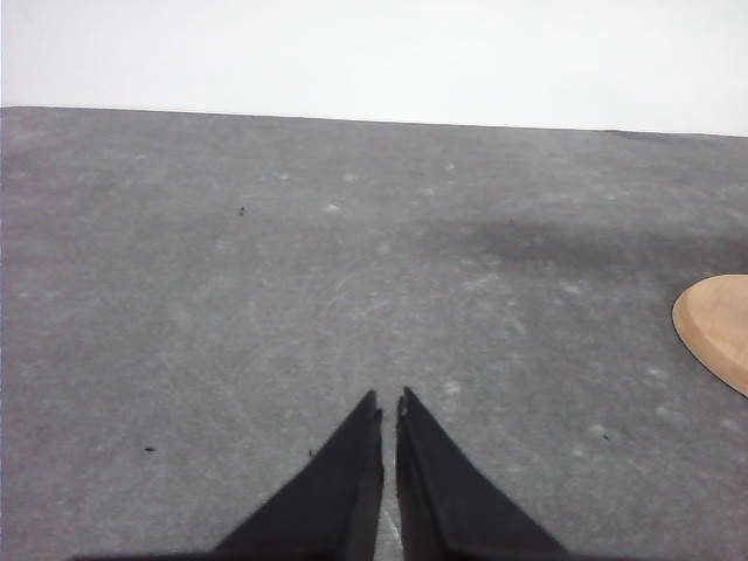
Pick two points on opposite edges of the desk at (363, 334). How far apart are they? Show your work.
True size ~ 40.5 cm
Opposite edges: (8, 334), (674, 334)
Size in pixels = 674 - 8 = 666 px
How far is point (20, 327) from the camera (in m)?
0.309
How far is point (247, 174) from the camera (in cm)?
52.1
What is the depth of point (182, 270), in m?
0.371
